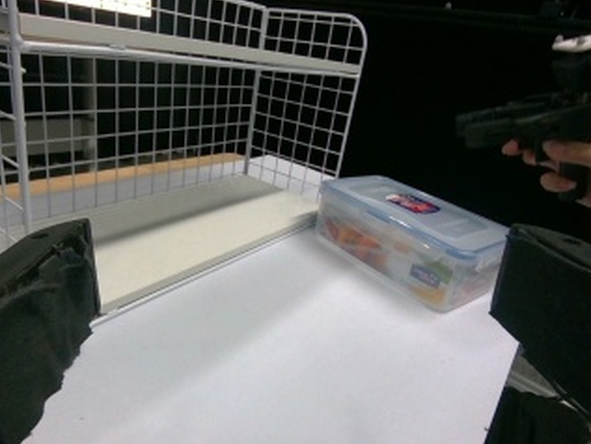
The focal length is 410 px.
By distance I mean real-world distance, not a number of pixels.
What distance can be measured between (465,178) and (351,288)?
84.1 centimetres

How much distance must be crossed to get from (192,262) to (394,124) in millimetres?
952

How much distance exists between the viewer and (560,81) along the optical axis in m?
0.435

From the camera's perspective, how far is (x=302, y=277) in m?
0.408

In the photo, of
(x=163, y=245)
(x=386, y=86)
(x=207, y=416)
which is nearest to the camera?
(x=207, y=416)

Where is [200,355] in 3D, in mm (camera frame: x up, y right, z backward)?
(-94, -68, -281)

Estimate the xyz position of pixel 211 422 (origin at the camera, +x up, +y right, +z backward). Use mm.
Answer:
(-118, -49, -233)

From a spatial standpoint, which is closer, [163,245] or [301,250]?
[163,245]

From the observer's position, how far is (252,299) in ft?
1.165

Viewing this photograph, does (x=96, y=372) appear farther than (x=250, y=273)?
No

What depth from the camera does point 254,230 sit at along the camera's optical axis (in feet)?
1.507

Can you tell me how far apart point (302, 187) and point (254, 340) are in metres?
0.384

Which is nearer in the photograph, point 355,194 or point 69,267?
point 69,267

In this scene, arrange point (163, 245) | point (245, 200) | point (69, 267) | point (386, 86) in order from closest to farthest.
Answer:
point (69, 267), point (163, 245), point (245, 200), point (386, 86)

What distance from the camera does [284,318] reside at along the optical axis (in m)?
0.340

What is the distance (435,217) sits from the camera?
0.432 meters

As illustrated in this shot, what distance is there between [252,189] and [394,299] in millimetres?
271

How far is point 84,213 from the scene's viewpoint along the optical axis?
418 millimetres

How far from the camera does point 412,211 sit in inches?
17.14

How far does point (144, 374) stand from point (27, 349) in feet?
0.702

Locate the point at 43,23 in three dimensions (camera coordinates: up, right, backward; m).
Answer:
(0.102, -0.129, -0.195)

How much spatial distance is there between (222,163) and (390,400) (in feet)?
1.709

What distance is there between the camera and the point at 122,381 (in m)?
0.245
